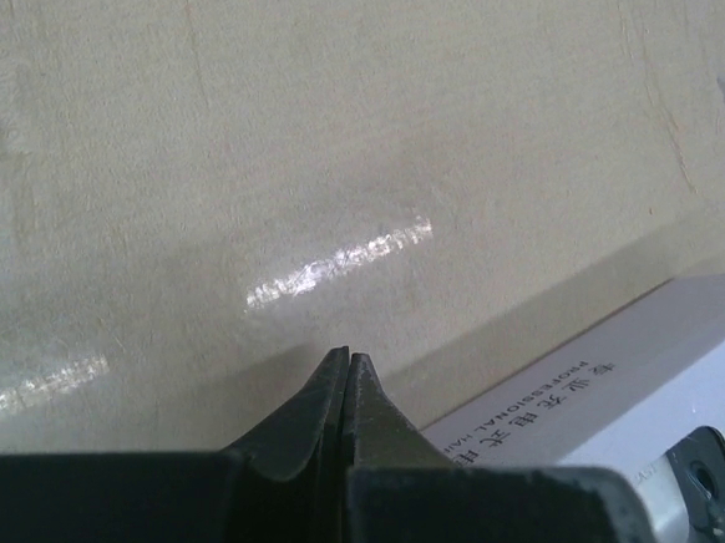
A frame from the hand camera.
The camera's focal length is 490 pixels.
farthest of the spot at pixel [624, 455] and the spot at pixel [300, 440]: The spot at pixel [624, 455]
real distance the spot at pixel [89, 72] to the spot at pixel [92, 165]: 28 millimeters
the spot at pixel [283, 221] to the spot at pixel [269, 172] straight line: 17 millimeters
the spot at pixel [89, 72] range from camera: 151 millimeters
the spot at pixel [92, 165] depth (from camera): 150 millimeters
estimated 3D distance, the spot at pixel [300, 440] to the spot at pixel [624, 455]: 95 millimeters
